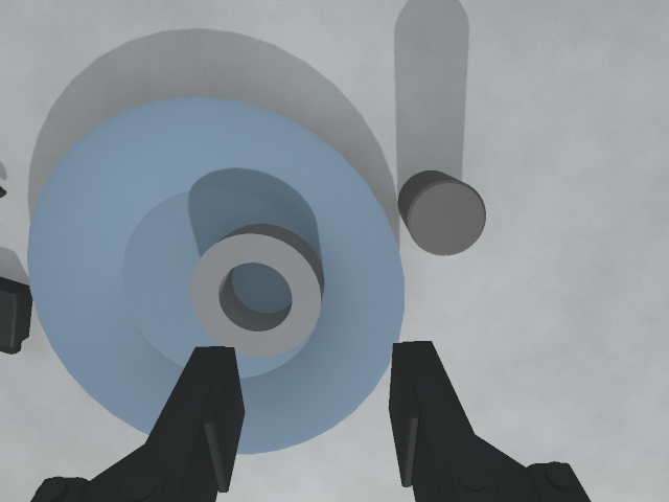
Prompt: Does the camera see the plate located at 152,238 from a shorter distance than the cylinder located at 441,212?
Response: nope

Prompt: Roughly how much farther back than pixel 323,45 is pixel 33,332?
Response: 4.6 centimetres.

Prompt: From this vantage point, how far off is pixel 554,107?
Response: Estimated at 16.8 centimetres.

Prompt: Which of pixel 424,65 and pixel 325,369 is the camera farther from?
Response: Pixel 325,369 is further.

